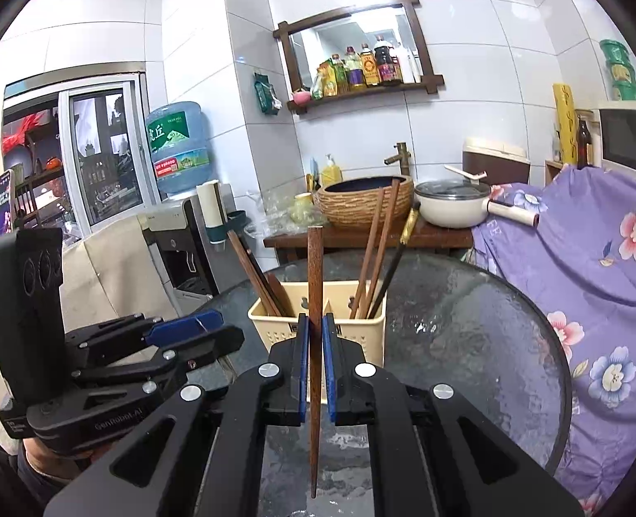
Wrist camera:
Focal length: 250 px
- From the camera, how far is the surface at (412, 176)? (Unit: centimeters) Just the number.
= 110.9
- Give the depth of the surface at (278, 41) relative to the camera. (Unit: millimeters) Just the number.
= 999
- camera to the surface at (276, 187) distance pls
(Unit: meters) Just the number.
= 1.107
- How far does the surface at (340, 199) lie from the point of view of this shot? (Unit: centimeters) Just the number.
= 85.8
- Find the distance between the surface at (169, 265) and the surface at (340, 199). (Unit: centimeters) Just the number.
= 83.8
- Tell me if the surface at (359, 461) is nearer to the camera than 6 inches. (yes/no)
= no
